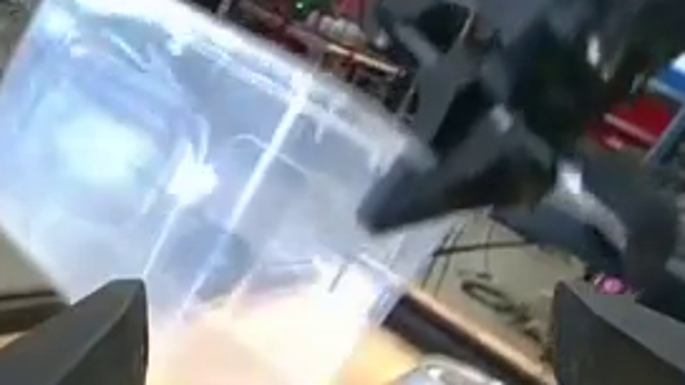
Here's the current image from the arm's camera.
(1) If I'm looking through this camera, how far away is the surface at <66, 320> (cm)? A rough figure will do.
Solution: 9 centimetres
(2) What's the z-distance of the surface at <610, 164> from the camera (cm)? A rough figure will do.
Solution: 35 centimetres
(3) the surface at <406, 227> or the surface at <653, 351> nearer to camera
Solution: The surface at <653, 351>
